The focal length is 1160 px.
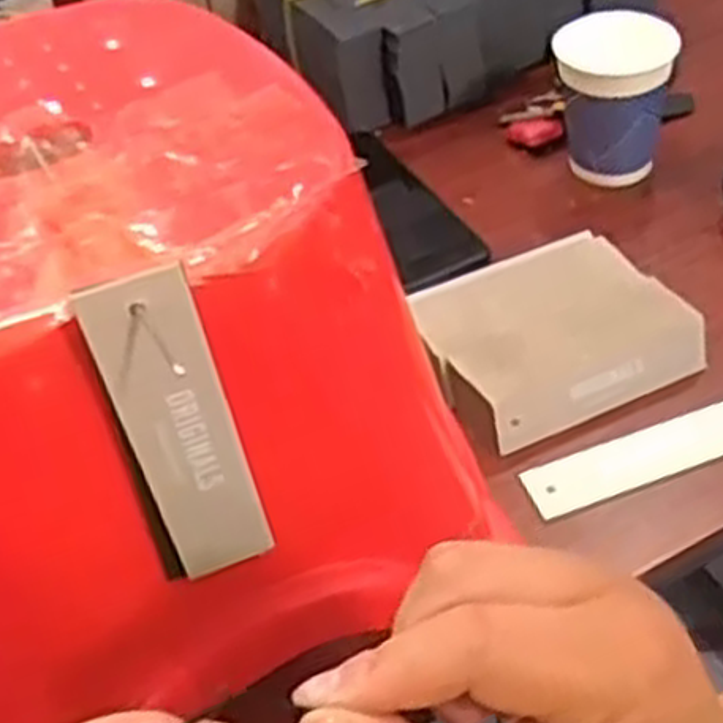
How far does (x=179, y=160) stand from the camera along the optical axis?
0.406 meters

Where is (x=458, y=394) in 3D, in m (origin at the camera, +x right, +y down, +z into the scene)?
(0.051, 0.017, 0.602)

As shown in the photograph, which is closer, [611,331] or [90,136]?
[90,136]

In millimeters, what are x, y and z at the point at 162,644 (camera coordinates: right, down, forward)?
(-72, 104, 427)

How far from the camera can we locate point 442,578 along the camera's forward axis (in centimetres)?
26.2

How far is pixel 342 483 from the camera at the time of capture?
443mm

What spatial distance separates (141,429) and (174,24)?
197mm

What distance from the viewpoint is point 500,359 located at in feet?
1.951

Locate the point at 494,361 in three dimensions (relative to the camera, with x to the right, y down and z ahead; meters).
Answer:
(0.069, 0.000, 0.593)

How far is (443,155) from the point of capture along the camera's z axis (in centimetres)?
79.5

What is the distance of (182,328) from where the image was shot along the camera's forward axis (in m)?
0.351

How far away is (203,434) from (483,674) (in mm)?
159

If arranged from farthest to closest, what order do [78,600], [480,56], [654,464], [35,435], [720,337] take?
[480,56], [720,337], [654,464], [78,600], [35,435]

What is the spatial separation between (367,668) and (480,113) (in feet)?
2.065

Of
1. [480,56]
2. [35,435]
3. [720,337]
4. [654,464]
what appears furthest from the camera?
[480,56]

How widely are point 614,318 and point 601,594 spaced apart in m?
0.358

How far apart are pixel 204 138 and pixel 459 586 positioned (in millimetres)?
215

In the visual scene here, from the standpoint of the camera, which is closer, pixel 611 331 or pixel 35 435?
pixel 35 435

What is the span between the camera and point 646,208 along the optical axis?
72.6cm

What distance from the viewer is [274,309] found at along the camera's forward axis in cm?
38.6

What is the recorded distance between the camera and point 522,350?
0.598m

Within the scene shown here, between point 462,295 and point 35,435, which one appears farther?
point 462,295

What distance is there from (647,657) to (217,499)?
0.601 feet
